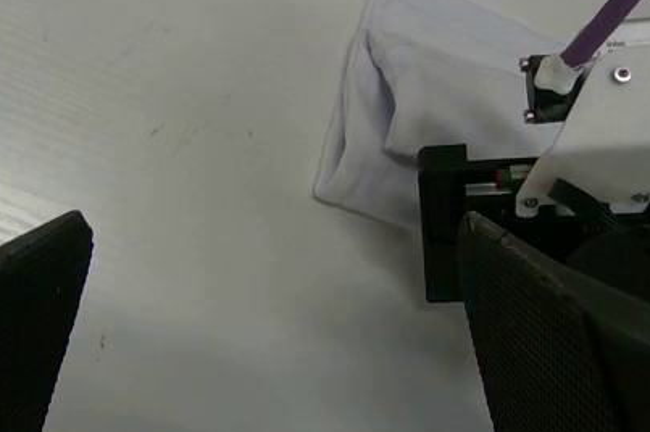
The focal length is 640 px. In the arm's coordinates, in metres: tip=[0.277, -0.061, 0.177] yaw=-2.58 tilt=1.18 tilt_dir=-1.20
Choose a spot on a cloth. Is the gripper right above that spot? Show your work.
Cloth: pixel (433, 79)
Going straight down, the gripper lands at: (132, 265)
Gap right in the image ≈ 0.172 m
Gap up in the image ≈ 0.118 m
Image right, in the arm's axes = (cos(yaw), sin(yaw)) = (cos(-2.58), sin(-2.58)) = (-0.846, -0.533)
Image up, in the arm's axes = (-sin(yaw), cos(yaw)) = (0.533, -0.846)
Move = gap right * image right + gap up * image up = 0.172 * (-0.846, -0.533) + 0.118 * (0.533, -0.846) = (-0.083, -0.192) m
Target = tip + move = (0.277, -0.061) + (-0.083, -0.192) = (0.194, -0.253) m
Distance to move = sqrt((-0.083)^2 + (-0.192)^2) = 0.209 m
Lined up (within 0.02 m)? 0.209 >= 0.02, so no
